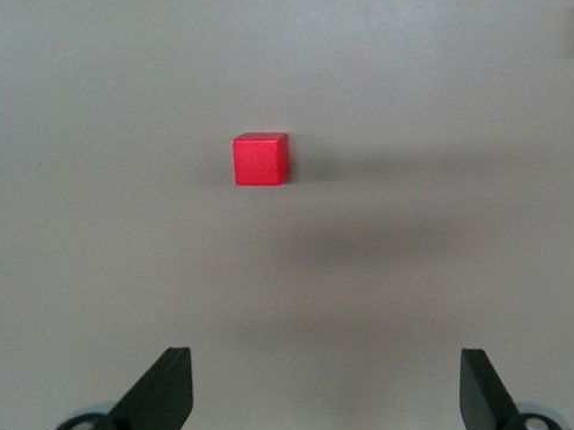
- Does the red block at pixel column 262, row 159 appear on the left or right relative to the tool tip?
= left
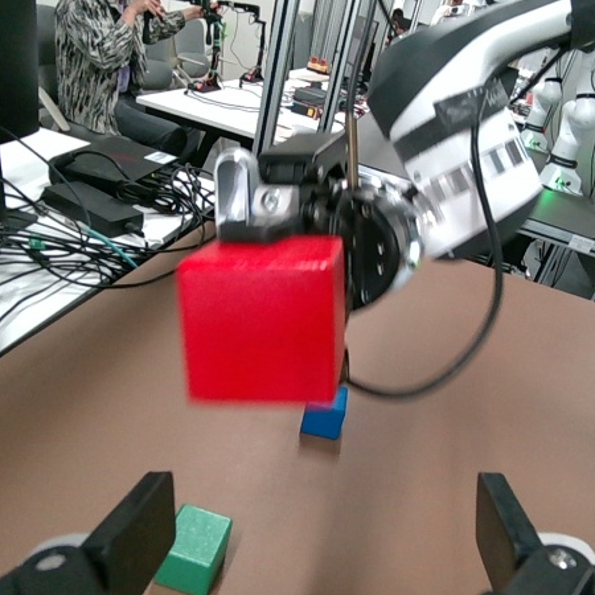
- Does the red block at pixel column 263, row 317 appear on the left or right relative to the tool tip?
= left
